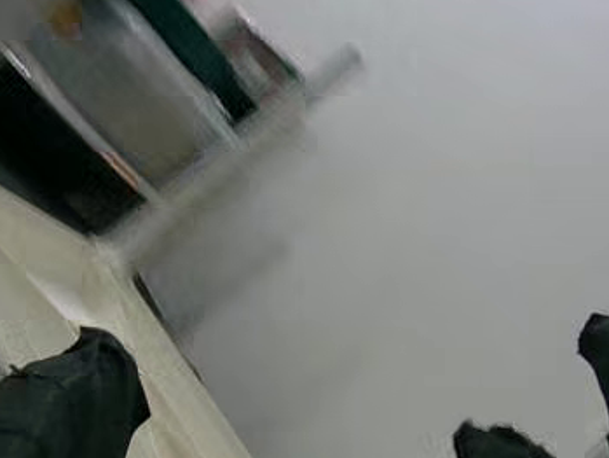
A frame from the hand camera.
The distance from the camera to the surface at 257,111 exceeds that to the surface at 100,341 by 34.3 inches.
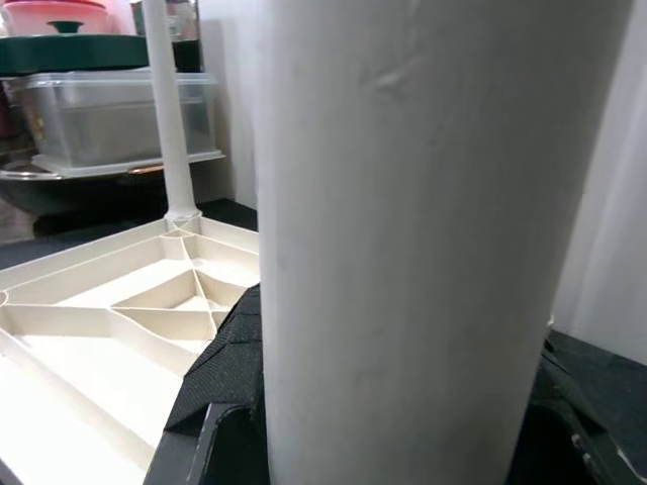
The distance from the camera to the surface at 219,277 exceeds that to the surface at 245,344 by 14.9 inches.
